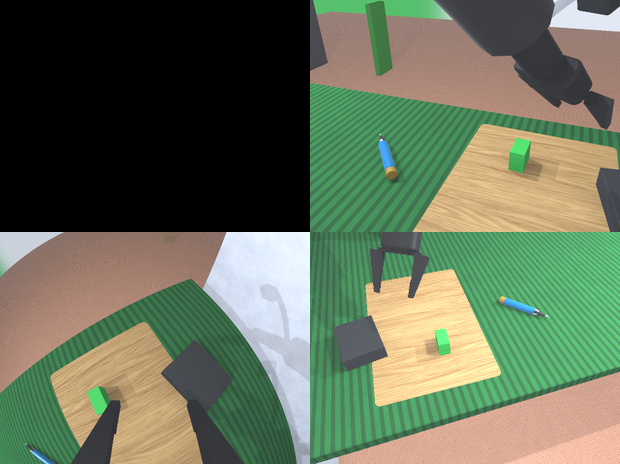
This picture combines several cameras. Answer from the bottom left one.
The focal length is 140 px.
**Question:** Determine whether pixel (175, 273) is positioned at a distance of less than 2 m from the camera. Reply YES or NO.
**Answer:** YES

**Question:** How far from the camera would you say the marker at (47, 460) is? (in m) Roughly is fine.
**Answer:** about 0.16 m

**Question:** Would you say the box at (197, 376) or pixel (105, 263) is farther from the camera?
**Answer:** pixel (105, 263)

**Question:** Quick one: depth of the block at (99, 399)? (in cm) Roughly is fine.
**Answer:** about 21 cm

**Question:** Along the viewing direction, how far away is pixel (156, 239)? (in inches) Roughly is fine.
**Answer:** about 70 in

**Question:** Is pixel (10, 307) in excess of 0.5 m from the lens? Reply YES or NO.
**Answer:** YES

